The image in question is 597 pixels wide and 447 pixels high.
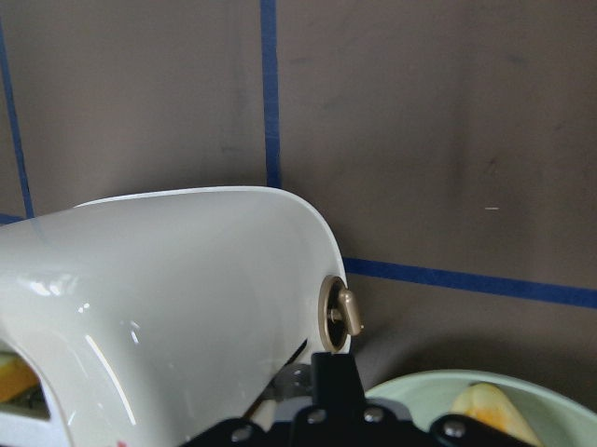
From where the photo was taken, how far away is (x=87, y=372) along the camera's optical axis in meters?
0.130

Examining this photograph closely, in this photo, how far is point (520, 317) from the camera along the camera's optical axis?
0.229 m

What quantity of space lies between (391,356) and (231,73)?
0.199 meters

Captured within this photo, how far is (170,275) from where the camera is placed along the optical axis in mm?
150

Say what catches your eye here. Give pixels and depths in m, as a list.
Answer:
- brass-coloured knob (340, 311): 0.220 m

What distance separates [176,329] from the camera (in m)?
0.141

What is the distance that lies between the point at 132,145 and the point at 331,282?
18.5 centimetres

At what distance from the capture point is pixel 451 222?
0.762 feet

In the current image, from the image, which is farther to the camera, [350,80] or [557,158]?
[350,80]

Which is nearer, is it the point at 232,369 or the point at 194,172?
the point at 232,369

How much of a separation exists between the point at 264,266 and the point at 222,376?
5.1 cm

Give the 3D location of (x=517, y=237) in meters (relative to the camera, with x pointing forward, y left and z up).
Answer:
(0.220, -0.110, -0.007)

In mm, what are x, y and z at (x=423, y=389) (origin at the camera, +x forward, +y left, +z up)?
(252, -72, -97)

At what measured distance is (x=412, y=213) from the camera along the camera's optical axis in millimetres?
240

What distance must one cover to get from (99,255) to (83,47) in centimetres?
22.9

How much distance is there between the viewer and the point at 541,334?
0.744ft

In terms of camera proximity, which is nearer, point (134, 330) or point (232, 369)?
point (134, 330)

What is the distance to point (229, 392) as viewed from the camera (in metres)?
0.152
